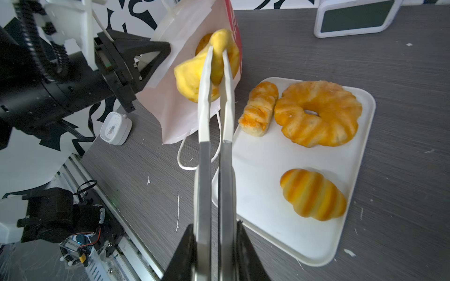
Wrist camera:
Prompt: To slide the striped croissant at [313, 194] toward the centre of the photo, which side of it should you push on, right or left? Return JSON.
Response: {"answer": "right"}

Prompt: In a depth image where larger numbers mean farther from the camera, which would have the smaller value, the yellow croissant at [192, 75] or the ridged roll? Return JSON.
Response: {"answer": "the yellow croissant"}

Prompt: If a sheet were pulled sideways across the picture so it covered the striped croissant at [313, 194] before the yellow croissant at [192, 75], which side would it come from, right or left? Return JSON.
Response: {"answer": "right"}

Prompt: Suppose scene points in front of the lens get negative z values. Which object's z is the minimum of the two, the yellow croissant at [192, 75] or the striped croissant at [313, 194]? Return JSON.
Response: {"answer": "the striped croissant"}

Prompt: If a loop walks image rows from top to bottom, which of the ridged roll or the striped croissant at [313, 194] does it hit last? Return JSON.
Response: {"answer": "the striped croissant"}

